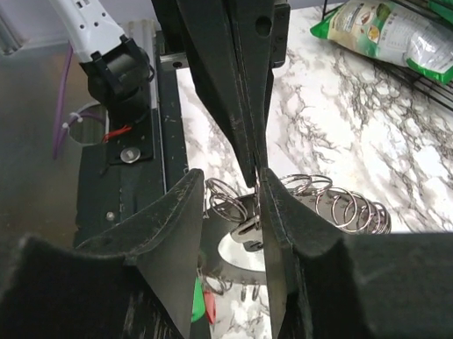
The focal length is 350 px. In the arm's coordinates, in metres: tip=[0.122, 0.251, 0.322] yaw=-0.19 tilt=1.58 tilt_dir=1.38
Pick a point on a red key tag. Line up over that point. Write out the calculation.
Red key tag: pixel (208, 295)
Going straight down, the gripper lands at: (241, 328)
Gap right in the image: about -0.040 m
Gap up in the image: about 0.035 m
Image right, in the arm's axes = (cos(yaw), sin(yaw)) = (cos(-0.19), sin(-0.19)) = (0.982, -0.189)
Image up, in the arm's axes = (-sin(yaw), cos(yaw)) = (0.189, 0.982)
Move = gap right * image right + gap up * image up = -0.040 * (0.982, -0.189) + 0.035 * (0.189, 0.982) = (-0.033, 0.042) m
New position = tip + move = (0.122, 0.251) + (-0.033, 0.042) = (0.089, 0.293) m
Length of the move = sqrt((-0.033)^2 + 0.042^2) = 0.053 m
Lined up before the move (within 0.02 m)? 0.053 >= 0.02, so no
